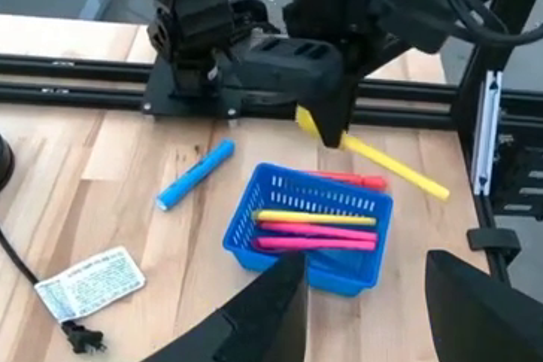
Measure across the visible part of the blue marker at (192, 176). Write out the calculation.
Real size ≈ 12.0 cm
Edge pixels: (159, 206), (232, 141)
Apparent size = √((232 - 159)² + (206 - 141)²) = 98 px
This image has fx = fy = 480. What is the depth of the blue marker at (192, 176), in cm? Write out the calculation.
Distance = focal length × real size / apparent size = 480 × 12.0 / 98 = 58.8 cm
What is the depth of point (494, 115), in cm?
59.3
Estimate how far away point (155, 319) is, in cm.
47.2
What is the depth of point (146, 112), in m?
0.603
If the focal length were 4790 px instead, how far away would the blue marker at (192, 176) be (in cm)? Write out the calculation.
Distance = focal length × real size / apparent size = 4790 × 12.0 / 98 = 586.5 cm
